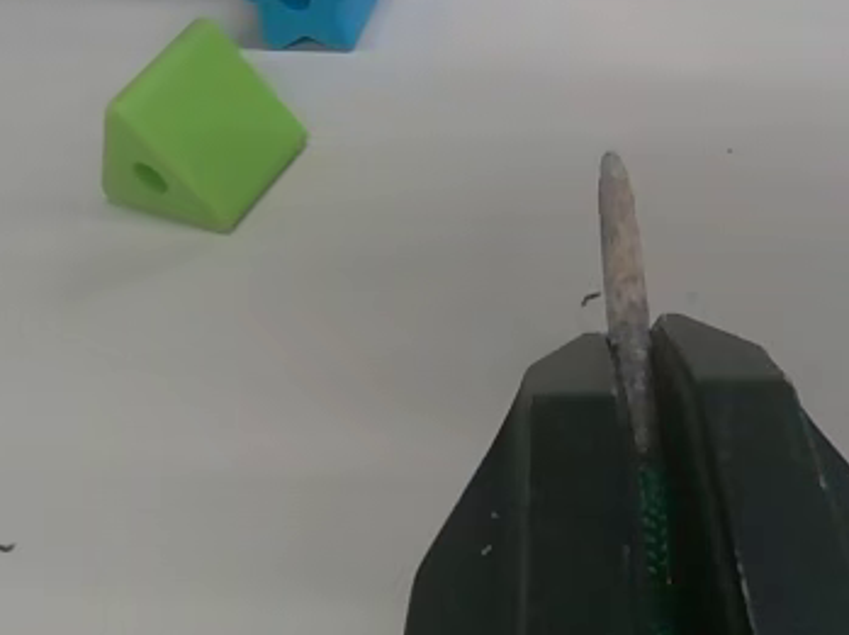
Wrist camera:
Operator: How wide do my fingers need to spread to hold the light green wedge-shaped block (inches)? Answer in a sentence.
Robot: The span of the light green wedge-shaped block from edge to edge is 1.4 inches.
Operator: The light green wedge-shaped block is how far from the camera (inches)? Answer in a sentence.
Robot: Relative to the camera, the light green wedge-shaped block sits at a depth of 7.3 inches.
